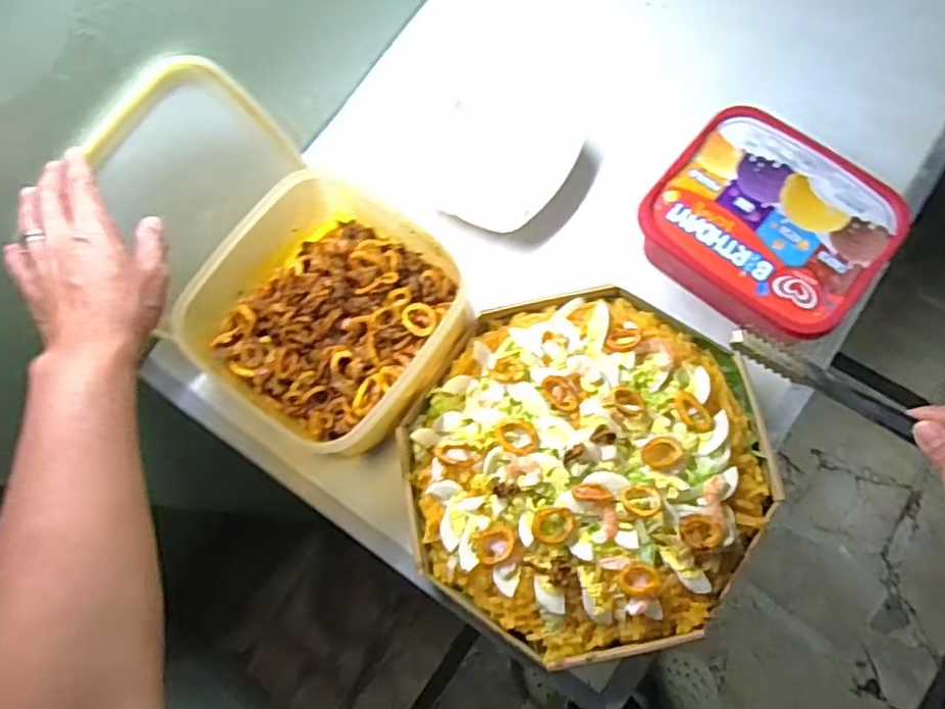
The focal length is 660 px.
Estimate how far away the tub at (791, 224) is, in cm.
60.8
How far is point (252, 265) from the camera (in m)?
0.577
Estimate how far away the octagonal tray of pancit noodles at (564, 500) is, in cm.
56.7
